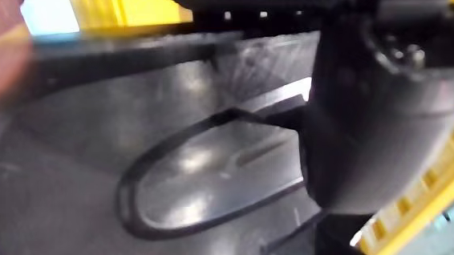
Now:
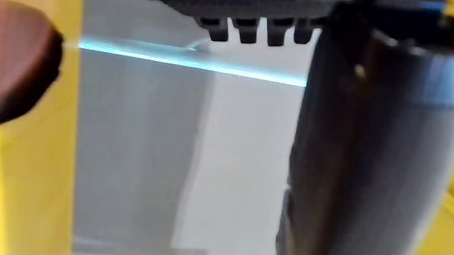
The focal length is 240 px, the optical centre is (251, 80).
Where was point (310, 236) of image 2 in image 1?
on the gripper
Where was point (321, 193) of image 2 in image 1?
on the gripper
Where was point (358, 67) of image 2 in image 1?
on the gripper
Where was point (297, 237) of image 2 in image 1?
on the gripper
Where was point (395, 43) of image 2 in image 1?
on the gripper
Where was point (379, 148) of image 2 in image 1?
on the gripper
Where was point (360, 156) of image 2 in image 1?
on the gripper
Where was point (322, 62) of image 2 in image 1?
on the gripper
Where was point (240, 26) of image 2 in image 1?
on the gripper
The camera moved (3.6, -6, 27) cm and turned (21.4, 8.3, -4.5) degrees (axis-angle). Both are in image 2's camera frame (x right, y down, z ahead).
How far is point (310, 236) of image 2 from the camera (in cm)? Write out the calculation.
In image 1: it moves with the camera, so can't triangulate
Depth ≈ 6.7 cm
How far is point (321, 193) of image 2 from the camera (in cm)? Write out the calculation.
In image 1: it moves with the camera, so can't triangulate
Depth ≈ 6.1 cm
